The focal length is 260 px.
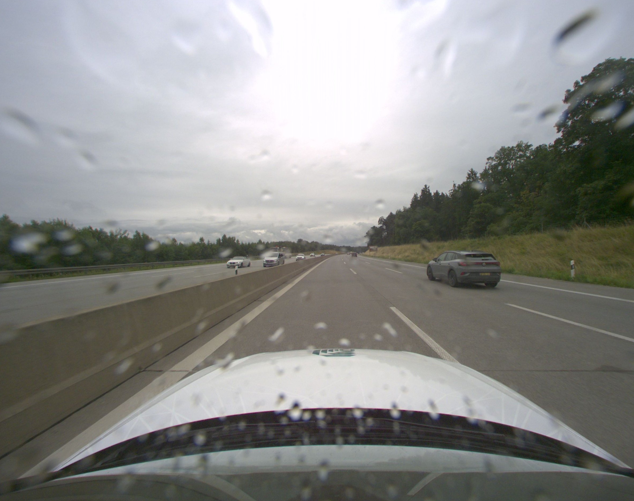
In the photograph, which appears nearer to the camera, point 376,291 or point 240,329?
point 240,329

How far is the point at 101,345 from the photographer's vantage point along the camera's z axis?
10.2ft

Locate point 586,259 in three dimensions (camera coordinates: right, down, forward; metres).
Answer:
(17.91, 0.61, 16.22)

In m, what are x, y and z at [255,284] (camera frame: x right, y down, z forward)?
(-2.08, 1.15, 8.94)

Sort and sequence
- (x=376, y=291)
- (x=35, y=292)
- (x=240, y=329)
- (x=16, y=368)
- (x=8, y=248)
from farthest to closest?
(x=8, y=248), (x=35, y=292), (x=376, y=291), (x=240, y=329), (x=16, y=368)

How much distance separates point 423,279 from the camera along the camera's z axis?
1419 centimetres

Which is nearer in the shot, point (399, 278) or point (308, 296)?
point (308, 296)

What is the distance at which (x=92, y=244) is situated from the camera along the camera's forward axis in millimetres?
61347

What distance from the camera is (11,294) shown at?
12.6m

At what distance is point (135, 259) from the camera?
71104 mm

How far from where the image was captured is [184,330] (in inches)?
181

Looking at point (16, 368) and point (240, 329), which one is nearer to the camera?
point (16, 368)

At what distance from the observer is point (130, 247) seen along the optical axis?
7185 centimetres

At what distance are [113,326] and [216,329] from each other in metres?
2.17

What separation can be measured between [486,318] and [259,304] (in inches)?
234

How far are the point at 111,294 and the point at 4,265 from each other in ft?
177

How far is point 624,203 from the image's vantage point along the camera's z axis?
24212 mm

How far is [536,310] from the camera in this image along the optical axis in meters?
6.34

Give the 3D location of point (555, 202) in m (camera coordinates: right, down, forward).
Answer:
(27.41, -5.47, 28.19)

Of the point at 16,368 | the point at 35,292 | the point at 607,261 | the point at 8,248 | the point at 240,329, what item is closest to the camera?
the point at 16,368

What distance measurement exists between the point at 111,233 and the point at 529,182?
288 feet

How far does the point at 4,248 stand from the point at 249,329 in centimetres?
6397

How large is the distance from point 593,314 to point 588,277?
10.9 metres
